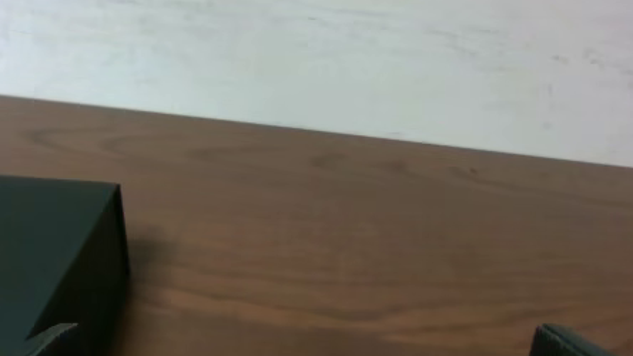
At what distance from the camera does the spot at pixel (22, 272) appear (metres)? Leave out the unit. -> 0.223
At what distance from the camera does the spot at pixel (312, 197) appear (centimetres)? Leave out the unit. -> 47.5
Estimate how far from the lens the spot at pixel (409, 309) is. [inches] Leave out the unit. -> 13.7
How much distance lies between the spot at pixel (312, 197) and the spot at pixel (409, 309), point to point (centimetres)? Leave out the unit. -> 16.7
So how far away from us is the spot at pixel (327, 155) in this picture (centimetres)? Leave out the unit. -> 56.2
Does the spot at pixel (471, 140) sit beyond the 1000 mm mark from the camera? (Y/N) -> N
